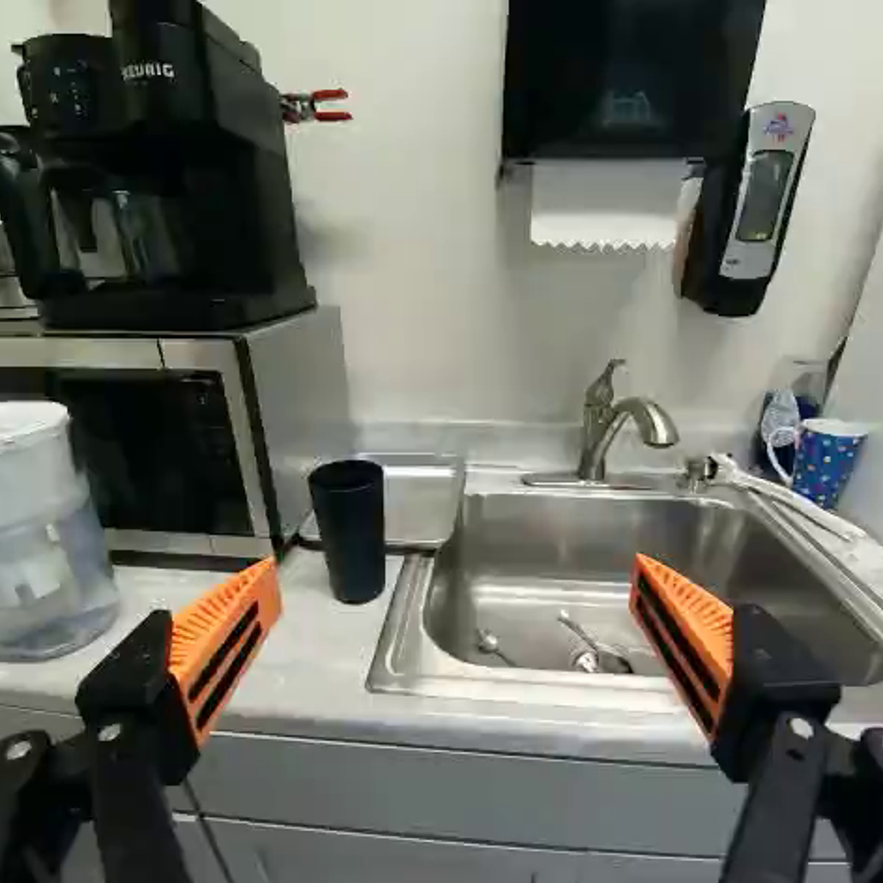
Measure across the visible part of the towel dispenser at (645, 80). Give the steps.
Actual span ~ 28.9 cm
Endpoints: (506, 80), (749, 80)
Apparent span = 749 - 506 = 243 px
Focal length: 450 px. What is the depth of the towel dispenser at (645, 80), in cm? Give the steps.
Distance from the camera = focal length * actual span / apparent span = 450 * 28.9 / 243 = 53.5 cm
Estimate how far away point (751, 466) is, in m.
0.884
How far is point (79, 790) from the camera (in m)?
0.103
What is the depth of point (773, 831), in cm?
8.3
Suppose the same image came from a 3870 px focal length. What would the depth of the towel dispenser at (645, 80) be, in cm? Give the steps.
Distance from the camera = focal length * actual span / apparent span = 3870 * 28.9 / 243 = 460.3 cm
